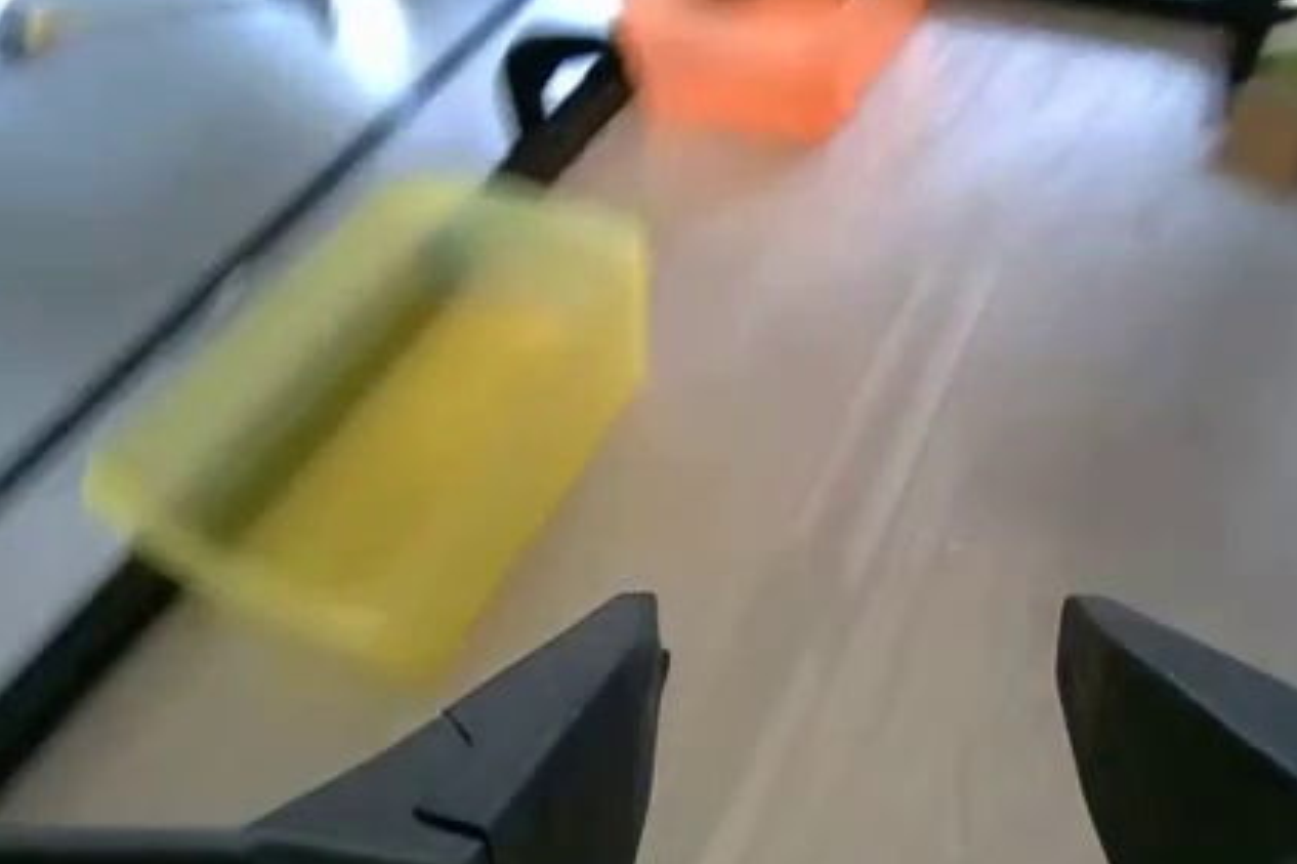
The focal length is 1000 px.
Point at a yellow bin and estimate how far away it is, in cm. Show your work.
Location: (339, 478)
Endpoints: (259, 299), (552, 507)
Size in pixels = √((552 - 259)² + (507 - 299)²) = 359 px
Physical size ≈ 13.6 cm
Distance = focal length · physical size / size in pixels = 1000 · 13.6 / 359 = 37.9 cm
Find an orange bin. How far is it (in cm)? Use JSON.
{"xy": [726, 47], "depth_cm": 48.4}
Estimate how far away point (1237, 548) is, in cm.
34.4
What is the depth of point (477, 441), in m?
0.405
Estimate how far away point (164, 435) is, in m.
0.347
